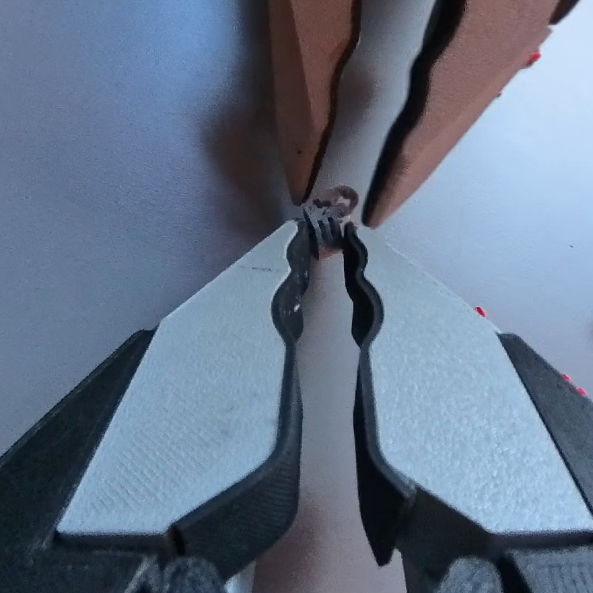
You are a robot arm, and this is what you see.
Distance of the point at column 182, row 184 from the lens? 15.5 centimeters.
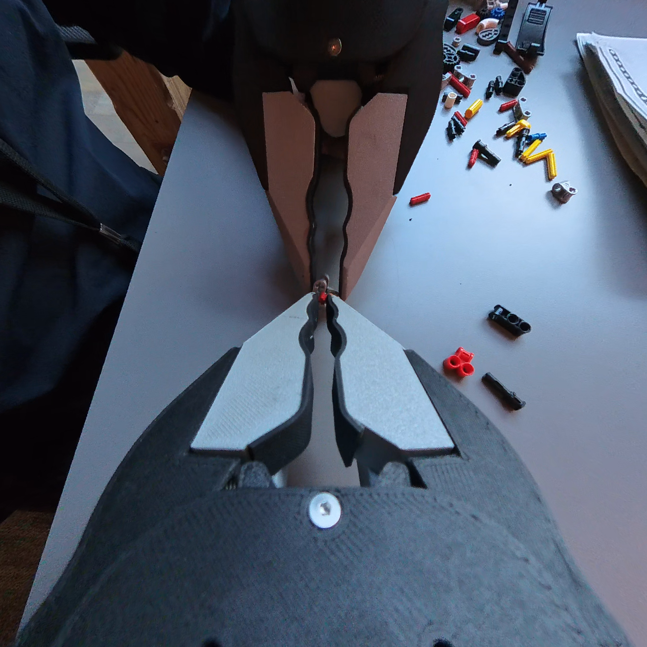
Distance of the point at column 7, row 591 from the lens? 66.7 centimeters.
